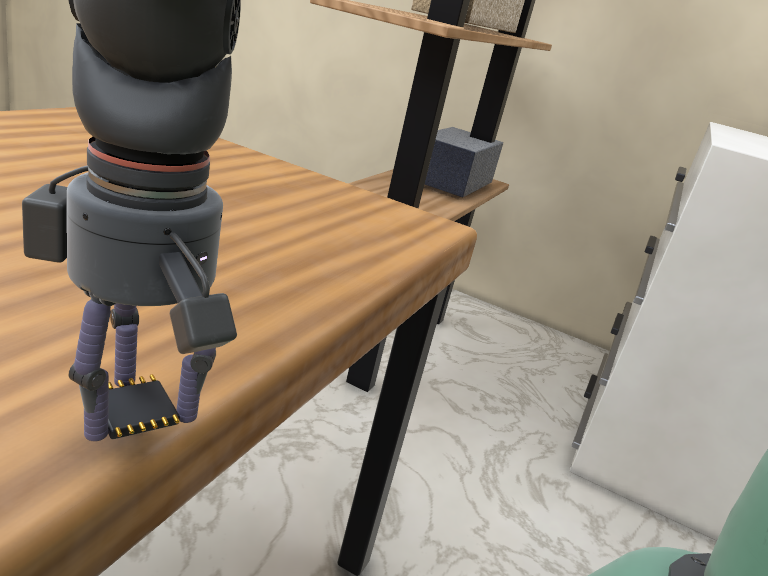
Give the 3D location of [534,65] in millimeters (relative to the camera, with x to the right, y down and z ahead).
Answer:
(565, -835, 2334)

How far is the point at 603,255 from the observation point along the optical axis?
2429 mm

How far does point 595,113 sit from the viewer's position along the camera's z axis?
229.0 centimetres

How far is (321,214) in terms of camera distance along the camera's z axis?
36.48 inches

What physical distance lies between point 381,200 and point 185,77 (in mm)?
748

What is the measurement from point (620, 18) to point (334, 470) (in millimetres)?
1791

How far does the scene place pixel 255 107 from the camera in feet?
9.62

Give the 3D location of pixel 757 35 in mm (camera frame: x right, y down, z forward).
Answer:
(1206, -815, 2009)

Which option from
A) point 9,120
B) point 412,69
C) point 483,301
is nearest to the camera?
point 9,120

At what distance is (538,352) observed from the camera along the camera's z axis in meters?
2.39

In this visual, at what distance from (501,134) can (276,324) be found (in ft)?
6.70

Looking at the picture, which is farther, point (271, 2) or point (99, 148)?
point (271, 2)

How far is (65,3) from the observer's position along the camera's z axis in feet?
10.69

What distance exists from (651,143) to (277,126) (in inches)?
63.98

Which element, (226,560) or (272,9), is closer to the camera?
(226,560)

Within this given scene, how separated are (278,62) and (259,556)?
7.203 ft

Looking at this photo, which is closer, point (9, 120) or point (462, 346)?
point (9, 120)

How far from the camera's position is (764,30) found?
6.553 ft

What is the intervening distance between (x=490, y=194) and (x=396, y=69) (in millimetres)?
794

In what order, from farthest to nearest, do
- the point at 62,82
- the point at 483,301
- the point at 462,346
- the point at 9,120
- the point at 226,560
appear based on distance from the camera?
1. the point at 62,82
2. the point at 483,301
3. the point at 462,346
4. the point at 226,560
5. the point at 9,120

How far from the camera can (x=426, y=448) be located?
5.666ft

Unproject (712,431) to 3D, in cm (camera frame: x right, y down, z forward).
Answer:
(82.2, 35.9, 155.6)

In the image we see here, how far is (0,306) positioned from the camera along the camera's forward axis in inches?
21.23
